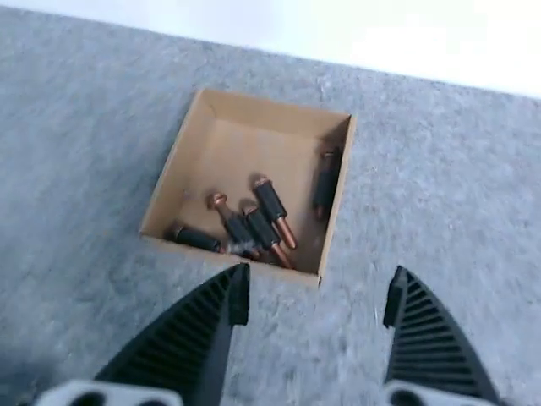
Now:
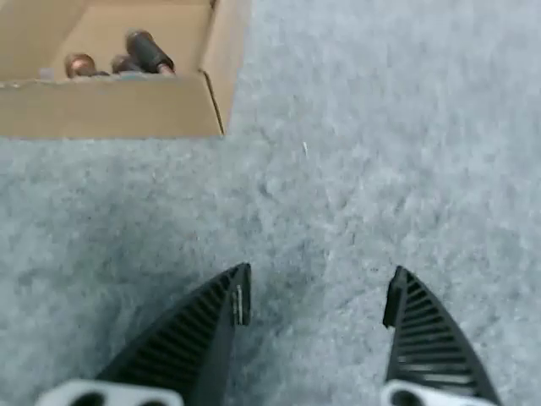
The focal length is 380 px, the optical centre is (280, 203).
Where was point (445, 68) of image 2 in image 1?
[494, 261]
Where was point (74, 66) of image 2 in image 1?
[216, 202]
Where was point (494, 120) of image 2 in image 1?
[517, 322]
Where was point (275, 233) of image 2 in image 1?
[346, 383]
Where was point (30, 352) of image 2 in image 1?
out of view
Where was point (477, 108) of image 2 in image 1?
[507, 307]
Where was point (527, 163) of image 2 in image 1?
[529, 366]
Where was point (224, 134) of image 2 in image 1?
[319, 286]
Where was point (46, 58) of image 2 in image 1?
[189, 177]
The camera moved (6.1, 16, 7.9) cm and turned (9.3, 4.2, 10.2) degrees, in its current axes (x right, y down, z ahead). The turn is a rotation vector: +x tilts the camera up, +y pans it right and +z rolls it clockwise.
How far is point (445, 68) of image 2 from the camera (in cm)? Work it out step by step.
In image 1: (494, 261)
Lens distortion: small
Corrected for the turn = (494, 261) rotated by (-9.3, -4.2, -10.2) degrees = (477, 286)
Shift in y = 286 - 68 = 218 px
Pixels from centre = 286 - 203 = 83 px
Depth = (focal length * move down - pixels from centre * move ahead) / shift = (380 * 16 - 83 * 7.9) / 218 = (6080 - 655.7) / 218 = 5424.3 / 218 = 24.9 cm
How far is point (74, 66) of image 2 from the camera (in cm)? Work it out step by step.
In image 1: (216, 202)
Lens distortion: small
Corrected for the turn = (216, 202) rotated by (-9.3, -4.2, -10.2) degrees = (192, 279)
Shift in y = 279 - 66 = 213 px
Pixels from centre = 279 - 203 = 76 px
Depth = (focal length * move down - pixels from centre * move ahead) / shift = (380 * 16 - 76 * 7.9) / 213 = (6080 - 600.4) / 213 = 5479.6 / 213 = 25.7 cm
